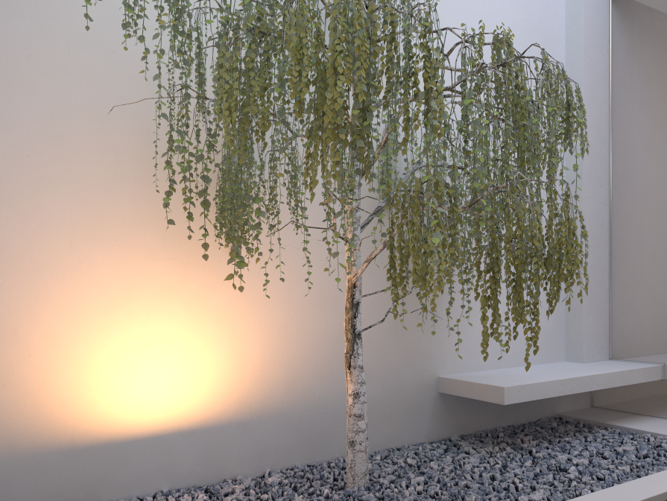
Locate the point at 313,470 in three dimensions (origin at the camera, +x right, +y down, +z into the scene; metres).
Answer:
(-0.09, 1.20, 3.47)

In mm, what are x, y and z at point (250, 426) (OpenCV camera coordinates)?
(-419, 945, 3499)

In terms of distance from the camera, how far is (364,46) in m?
2.12

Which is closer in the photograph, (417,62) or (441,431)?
(417,62)

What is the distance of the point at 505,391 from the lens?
3.37 meters

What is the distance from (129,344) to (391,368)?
4.71ft

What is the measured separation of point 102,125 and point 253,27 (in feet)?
3.64

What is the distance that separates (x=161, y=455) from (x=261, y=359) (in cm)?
65

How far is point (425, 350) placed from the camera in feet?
13.0

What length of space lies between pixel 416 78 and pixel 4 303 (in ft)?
6.74

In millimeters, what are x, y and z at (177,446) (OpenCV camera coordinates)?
(-744, 987, 3351)

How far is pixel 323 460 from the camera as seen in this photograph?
364 centimetres

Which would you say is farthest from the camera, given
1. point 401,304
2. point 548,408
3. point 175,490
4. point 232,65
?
point 548,408

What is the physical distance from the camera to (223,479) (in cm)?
342

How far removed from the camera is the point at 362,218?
3848mm

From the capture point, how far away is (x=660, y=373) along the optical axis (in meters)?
3.94

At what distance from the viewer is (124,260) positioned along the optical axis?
131 inches

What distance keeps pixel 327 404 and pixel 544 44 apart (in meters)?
2.99

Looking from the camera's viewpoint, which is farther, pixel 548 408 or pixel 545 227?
pixel 548 408

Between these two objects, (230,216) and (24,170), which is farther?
(24,170)

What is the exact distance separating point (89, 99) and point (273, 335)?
4.62 ft

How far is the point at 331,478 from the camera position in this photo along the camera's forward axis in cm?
330

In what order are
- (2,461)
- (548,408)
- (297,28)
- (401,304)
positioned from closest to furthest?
(297,28) < (2,461) < (401,304) < (548,408)
